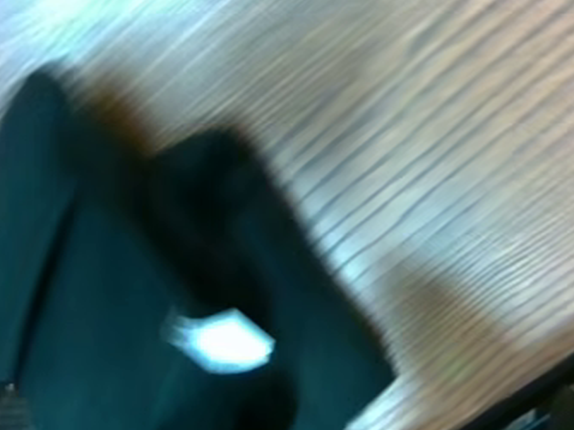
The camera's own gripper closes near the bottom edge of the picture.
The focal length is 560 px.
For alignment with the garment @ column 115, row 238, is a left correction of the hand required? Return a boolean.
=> True
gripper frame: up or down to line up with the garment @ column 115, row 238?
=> Down.
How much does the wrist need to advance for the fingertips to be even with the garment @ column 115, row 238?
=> 14.4 cm.
